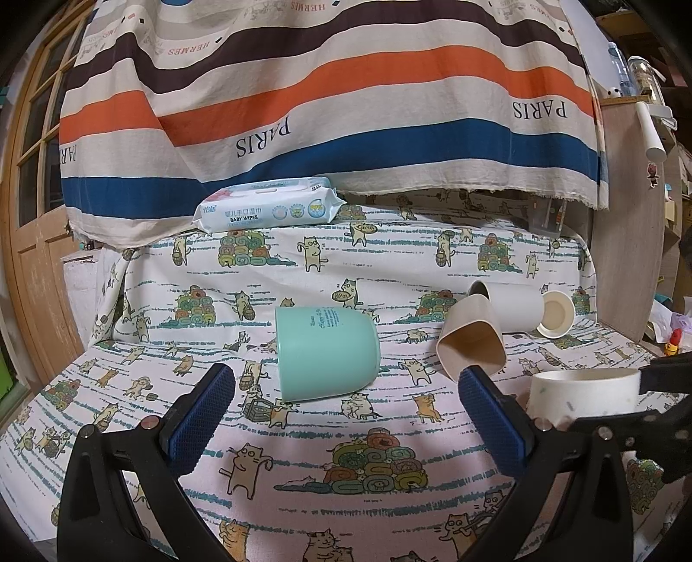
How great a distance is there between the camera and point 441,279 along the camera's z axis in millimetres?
389

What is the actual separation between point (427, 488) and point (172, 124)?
1.806 ft

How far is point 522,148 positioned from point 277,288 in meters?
0.496

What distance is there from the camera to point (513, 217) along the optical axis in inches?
19.48

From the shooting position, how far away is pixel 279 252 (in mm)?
362

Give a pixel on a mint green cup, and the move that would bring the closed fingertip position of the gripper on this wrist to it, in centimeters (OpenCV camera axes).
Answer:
(327, 352), offset (-1.4, 1.8, 8.2)

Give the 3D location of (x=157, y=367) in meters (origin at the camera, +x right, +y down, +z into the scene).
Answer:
(-0.244, 0.102, 0.272)

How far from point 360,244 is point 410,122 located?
0.216 meters

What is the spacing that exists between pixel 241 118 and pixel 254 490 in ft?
1.593

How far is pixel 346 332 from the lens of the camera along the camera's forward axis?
0.224 metres

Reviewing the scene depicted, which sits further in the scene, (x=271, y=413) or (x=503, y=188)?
(x=503, y=188)

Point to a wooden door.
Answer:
[30, 182]

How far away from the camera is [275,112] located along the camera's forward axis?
0.371 m

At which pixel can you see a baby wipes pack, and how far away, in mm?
[268, 208], 336 mm

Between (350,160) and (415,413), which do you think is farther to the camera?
(350,160)

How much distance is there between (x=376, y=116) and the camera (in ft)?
1.145

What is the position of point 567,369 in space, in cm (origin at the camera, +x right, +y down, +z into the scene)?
(29.6, 10.7, 24.9)

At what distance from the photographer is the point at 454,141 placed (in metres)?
0.328

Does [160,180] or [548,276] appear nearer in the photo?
[160,180]

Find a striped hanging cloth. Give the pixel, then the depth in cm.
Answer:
[329,100], 34.4 cm

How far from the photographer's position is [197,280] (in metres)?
0.355
